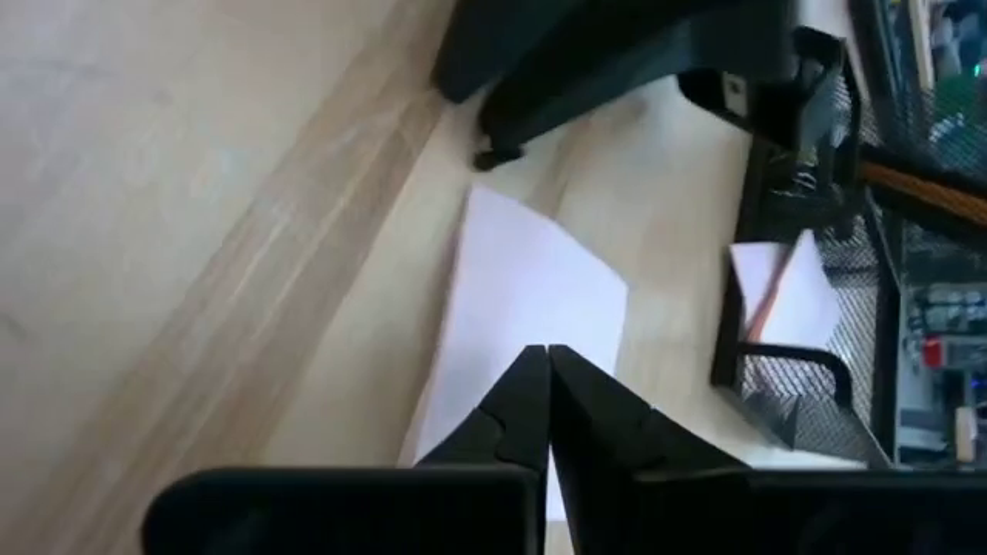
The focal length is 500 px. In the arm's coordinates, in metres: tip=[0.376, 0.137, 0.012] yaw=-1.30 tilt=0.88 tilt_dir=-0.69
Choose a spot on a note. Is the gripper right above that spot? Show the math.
Note: at (525, 301)
Going straight down, the gripper lands at: (466, 359)
Error right in the picture ≈ 0.022 m
Error up in the picture ≈ 0.016 m
Picture right, in the arm's axes = (cos(yaw), sin(yaw)) = (cos(-1.30), sin(-1.30)) = (0.267, -0.964)
Picture up, in the arm's axes = (-sin(yaw), cos(yaw)) = (0.964, 0.267)
Move = error right × picture right + error up × picture up = 0.022 × (0.267, -0.964) + 0.016 × (0.964, 0.267) = (0.021, -0.017) m
New position = tip + move = (0.376, 0.137) + (0.021, -0.017) = (0.397, 0.120) m
Distance to move = √(0.021² + (-0.017)²) = 0.027 m
Lined up (within 0.02 m)? 0.027 ≥ 0.02, so no
